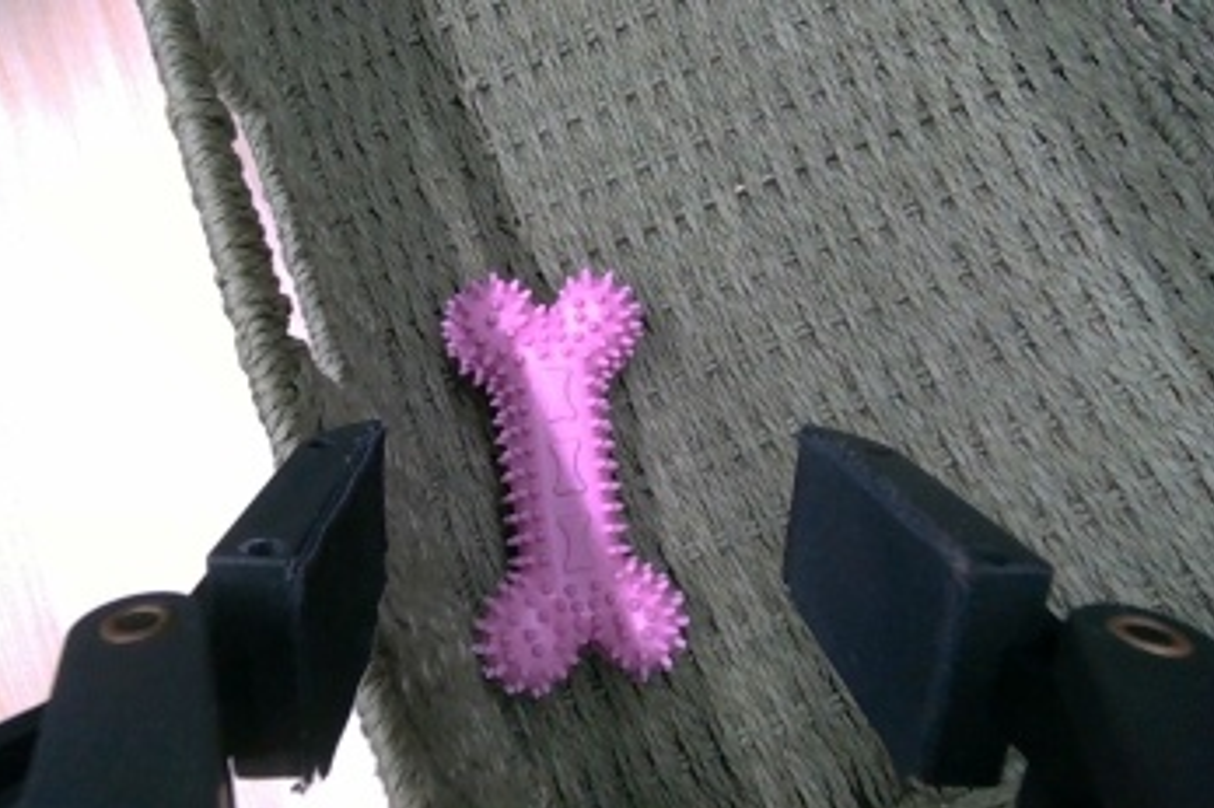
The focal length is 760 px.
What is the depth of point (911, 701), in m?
0.075
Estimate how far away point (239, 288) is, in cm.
13.5
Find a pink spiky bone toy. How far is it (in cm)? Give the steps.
Position in the image: (572, 480)
Edge pixels: (545, 306), (582, 651)
Span in pixels = sqrt((582 - 545)^2 + (651 - 306)^2) = 347 px
True span ≈ 9.5 cm
Depth = focal length * true span / span in pixels = 760 * 9.5 / 347 = 20.8 cm
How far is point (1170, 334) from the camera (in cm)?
22.3
